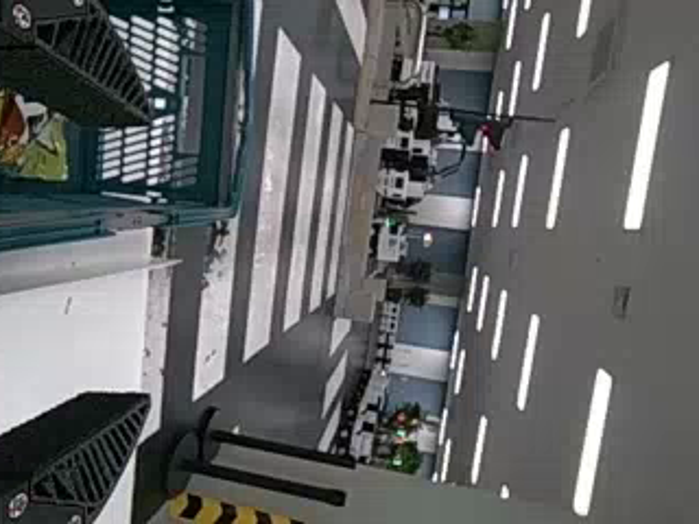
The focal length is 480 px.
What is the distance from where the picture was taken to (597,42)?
5313mm

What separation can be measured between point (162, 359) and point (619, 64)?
190.85 inches

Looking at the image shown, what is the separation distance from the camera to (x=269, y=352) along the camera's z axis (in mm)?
3845

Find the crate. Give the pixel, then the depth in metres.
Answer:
(226, 164), 0.425 metres

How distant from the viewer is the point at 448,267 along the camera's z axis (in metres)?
14.081

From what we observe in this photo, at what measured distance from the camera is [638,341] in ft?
11.332

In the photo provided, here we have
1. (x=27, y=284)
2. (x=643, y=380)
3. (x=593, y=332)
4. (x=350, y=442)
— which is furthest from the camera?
(x=350, y=442)

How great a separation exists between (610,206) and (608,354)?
1351 millimetres

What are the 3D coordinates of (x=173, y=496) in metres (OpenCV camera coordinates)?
(-0.893, 1.194, 2.356)

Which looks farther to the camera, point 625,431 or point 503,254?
point 503,254

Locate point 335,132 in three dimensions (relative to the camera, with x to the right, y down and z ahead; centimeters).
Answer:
(-15.8, -139.3, 506.2)

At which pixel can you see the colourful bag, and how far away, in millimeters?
(1, 125), 301 millimeters

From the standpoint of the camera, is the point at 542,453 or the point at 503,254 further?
the point at 503,254

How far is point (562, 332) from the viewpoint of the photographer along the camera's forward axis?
16.896 feet

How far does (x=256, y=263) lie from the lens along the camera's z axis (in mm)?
3205

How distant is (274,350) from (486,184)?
10.054 meters

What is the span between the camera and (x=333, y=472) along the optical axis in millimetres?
2940

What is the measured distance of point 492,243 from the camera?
34.081 feet

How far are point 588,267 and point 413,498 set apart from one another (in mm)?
3016
